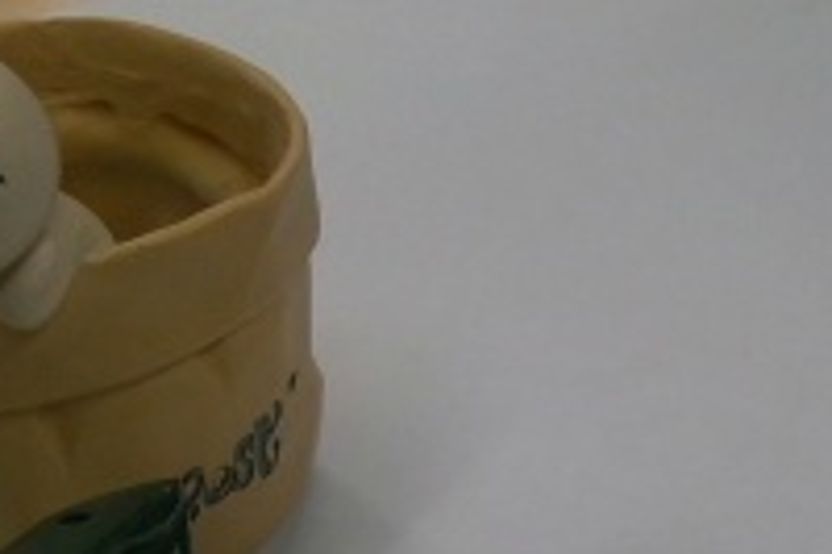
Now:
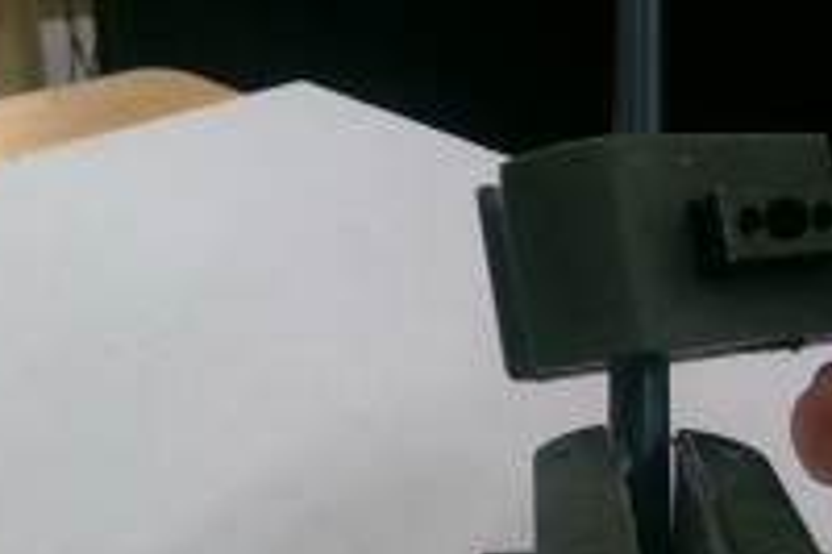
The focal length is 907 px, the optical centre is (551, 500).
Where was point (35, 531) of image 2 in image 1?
[418, 278]
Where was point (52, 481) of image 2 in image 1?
[419, 237]
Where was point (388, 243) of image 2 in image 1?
[663, 40]
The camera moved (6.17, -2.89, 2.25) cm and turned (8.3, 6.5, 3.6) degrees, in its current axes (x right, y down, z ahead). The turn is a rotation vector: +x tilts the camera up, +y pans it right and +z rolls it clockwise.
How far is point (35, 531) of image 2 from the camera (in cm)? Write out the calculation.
Match in image 1: (418, 278)
Lens distortion: small
With the camera's turn undone = (418, 278) rotated by (-8.3, -6.5, -3.6) degrees = (305, 422)
Disparity in x = 305 - 35 = 270 px
Pixels from centre = 305 - 551 = -246 px
Depth = (focal length * move right - pixels from centre * move ahead) / disparity = (907 * 6.17 - (-246) * 2.25) / 270 = (5596.19 - (-553.5)) / 270 = 6149.69 / 270 = 22.8 cm
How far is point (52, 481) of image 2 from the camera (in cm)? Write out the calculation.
Match in image 1: (419, 237)
Lens distortion: small
With the camera's turn undone = (419, 237) rotated by (-8.3, -6.5, -3.6) degrees = (305, 382)
Disparity in x = 305 - 52 = 253 px
Pixels from centre = 305 - 551 = -246 px
Depth = (focal length * move right - pixels from centre * move ahead) / disparity = (907 * 6.17 - (-246) * 2.25) / 253 = (5596.19 - (-553.5)) / 253 = 6149.69 / 253 = 24.3 cm
